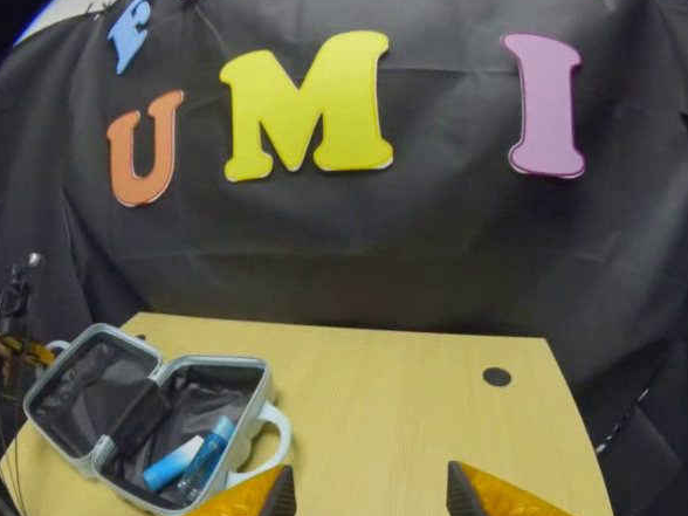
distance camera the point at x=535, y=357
approximately 27.1 inches

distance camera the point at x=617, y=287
approximately 27.8 inches

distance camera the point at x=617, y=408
approximately 31.1 inches

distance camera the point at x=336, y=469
approximately 17.8 inches

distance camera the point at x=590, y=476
approximately 14.7 inches

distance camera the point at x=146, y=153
approximately 33.2 inches

